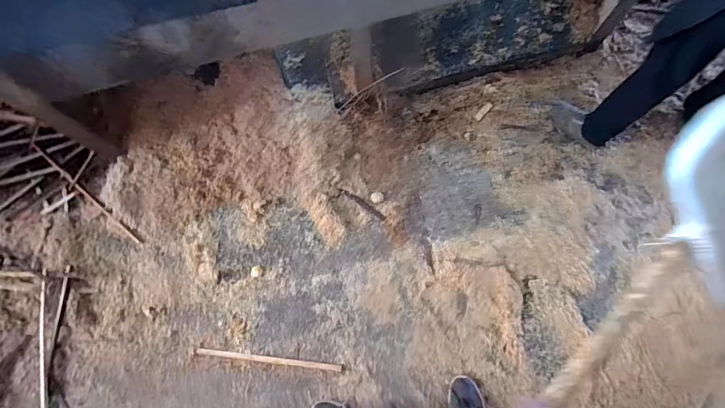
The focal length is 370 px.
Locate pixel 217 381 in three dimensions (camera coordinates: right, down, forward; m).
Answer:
(-0.478, 0.585, 1.211)

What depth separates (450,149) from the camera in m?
1.415

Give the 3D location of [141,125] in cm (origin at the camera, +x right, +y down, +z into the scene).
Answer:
(-73.9, -26.2, 122.8)

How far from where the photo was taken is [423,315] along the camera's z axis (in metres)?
1.262

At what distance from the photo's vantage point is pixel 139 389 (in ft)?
3.983

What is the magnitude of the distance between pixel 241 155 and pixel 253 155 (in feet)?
0.135

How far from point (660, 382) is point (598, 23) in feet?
4.080

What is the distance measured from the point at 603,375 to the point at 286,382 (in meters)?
1.020

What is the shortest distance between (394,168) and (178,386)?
3.466ft

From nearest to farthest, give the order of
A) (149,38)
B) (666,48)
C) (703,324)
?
(149,38) → (666,48) → (703,324)

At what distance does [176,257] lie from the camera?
1.321m

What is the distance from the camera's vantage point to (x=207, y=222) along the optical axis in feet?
4.432

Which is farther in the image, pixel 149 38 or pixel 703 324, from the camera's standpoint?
pixel 703 324

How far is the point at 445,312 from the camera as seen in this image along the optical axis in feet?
4.147

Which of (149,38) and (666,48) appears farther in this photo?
(666,48)

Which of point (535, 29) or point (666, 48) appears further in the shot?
point (535, 29)

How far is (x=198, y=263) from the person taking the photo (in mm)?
1309

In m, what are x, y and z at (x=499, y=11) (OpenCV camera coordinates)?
(0.484, -0.679, 1.297)

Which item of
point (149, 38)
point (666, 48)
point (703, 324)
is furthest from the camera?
point (703, 324)

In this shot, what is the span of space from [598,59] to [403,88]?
810mm

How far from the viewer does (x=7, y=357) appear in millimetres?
1240

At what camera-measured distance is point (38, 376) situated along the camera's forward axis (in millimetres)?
1228

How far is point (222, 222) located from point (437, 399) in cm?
95.9
